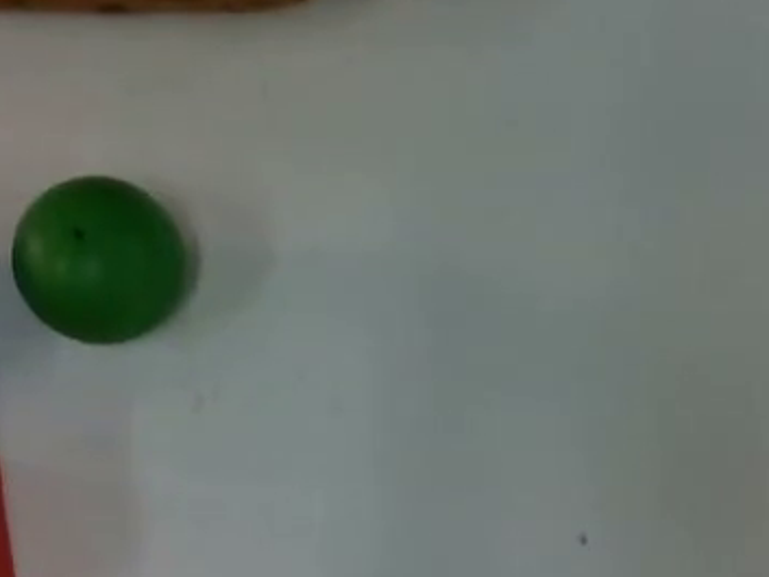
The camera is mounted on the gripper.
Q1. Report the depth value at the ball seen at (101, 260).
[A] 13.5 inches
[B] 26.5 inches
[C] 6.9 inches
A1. [A]

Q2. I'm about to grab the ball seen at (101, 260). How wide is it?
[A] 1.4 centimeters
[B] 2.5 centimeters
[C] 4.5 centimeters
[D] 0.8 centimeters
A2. [C]

